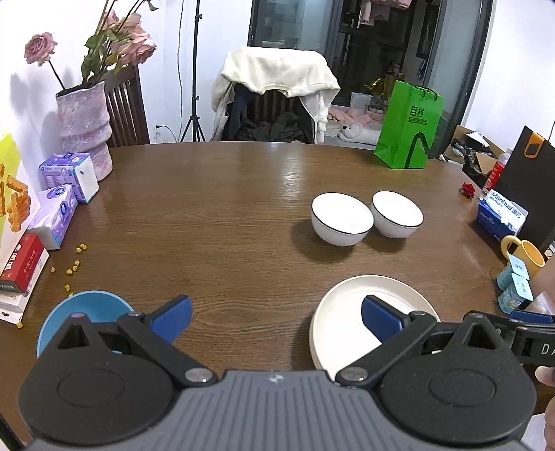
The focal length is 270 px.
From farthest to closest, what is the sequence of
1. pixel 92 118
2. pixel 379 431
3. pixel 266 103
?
pixel 266 103 → pixel 92 118 → pixel 379 431

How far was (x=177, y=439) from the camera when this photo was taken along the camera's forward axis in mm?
35

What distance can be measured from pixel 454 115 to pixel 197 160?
2.93 m

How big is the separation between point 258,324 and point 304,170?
0.46 metres

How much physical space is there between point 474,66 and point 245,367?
3239mm

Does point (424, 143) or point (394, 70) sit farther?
point (394, 70)

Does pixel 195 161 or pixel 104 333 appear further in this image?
pixel 195 161

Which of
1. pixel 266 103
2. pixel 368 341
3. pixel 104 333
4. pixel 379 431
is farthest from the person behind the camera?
pixel 266 103

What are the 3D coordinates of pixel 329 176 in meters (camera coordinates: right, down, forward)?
(0.137, -0.131, 0.691)

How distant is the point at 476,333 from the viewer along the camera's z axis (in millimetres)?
72

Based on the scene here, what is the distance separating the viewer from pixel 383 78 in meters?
3.57

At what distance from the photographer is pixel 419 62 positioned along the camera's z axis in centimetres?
297.1

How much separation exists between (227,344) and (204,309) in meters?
0.06

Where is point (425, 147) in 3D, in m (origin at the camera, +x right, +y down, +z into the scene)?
(0.510, -0.272, 0.787)

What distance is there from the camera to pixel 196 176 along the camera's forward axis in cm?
61.9

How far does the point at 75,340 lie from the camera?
0.07 m

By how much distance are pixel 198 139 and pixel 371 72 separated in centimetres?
322.4

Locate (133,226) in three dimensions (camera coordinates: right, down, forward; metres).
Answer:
(-0.281, 0.000, 0.467)

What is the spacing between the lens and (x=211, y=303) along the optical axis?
369mm

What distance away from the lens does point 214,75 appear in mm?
1611

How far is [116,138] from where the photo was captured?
33.59 inches

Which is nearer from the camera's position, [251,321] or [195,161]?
[251,321]

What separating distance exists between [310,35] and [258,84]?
971 mm
